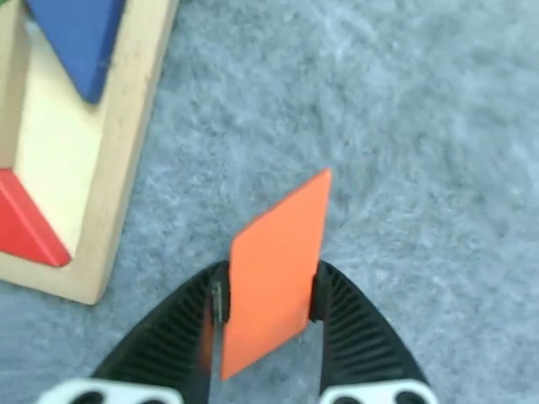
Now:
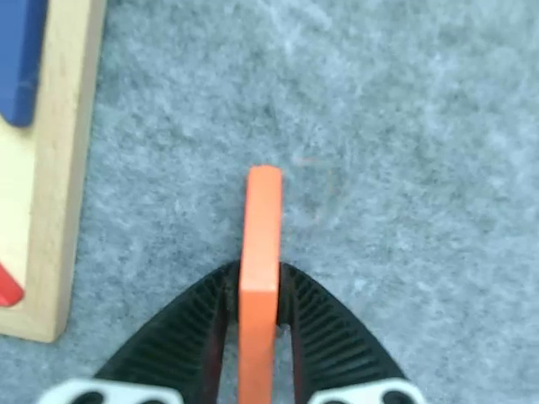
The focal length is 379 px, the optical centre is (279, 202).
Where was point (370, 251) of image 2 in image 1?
[395, 245]
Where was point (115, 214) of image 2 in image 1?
[164, 191]
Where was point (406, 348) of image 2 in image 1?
[419, 338]
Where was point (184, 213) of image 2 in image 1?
[228, 195]
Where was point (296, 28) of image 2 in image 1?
[346, 38]
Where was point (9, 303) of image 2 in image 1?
[58, 264]
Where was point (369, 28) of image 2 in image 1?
[412, 42]
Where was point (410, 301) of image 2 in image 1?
[427, 295]
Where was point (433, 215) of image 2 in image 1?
[455, 216]
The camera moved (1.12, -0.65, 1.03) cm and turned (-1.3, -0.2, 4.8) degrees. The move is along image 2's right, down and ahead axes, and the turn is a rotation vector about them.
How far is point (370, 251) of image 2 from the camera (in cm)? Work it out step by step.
Same point in image 1: (395, 245)
Lens distortion: small
Corrected for the turn = (395, 245) rotated by (1.3, 0.2, -4.8) degrees = (399, 226)
Disparity in x = 399 - 370 = 29 px
Pixels from centre = 399 - 279 = 120 px
Depth = (focal length * move right - pixels from centre * move ahead) / disparity = (379 * 1.12 - 120 * 1.03) / 29 = (424.48 - 123.6) / 29 = 300.88 / 29 = 10.4 cm
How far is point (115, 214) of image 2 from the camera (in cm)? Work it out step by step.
Same point in image 1: (164, 191)
Lens distortion: small
Corrected for the turn = (164, 191) rotated by (1.3, 0.2, -4.8) degrees = (164, 192)
Disparity in x = 164 - 115 = 49 px
Pixels from centre = 164 - 279 = -115 px
Depth = (focal length * move right - pixels from centre * move ahead) / disparity = (379 * 1.12 - (-115) * 1.03) / 49 = (424.48 - (-118.45)) / 49 = 542.93 / 49 = 11.1 cm
